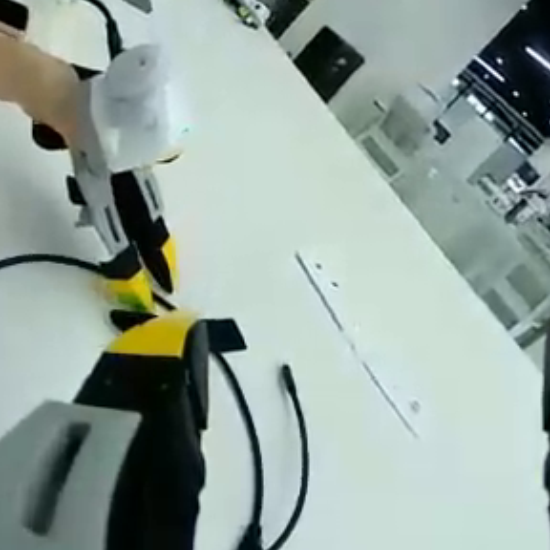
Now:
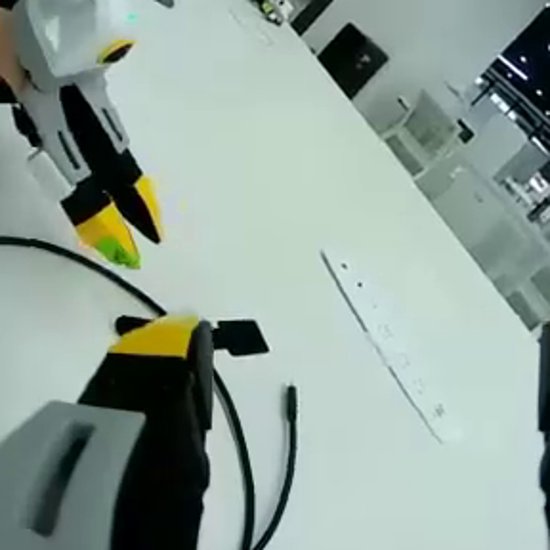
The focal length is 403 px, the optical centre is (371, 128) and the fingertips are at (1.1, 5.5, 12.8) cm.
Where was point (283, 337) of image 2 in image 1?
[260, 334]
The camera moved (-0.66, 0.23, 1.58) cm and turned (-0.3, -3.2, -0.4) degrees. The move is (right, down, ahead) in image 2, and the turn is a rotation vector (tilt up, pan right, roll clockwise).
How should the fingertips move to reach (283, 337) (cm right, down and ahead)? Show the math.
Match in image 1: (260, 334)
Lens distortion: too large to triangulate
Depth by eye ≈ 33.6 cm
Right of the camera ≈ -8.3 cm
Down from the camera ≈ 19.6 cm
From the fingertips = (right, down, depth) - fingertips = (-8.3, 19.6, 33.6) - (1.1, 5.5, 12.8) = (-9.4, 14.1, 20.8) cm
Would the fingertips close on that exact spot? no
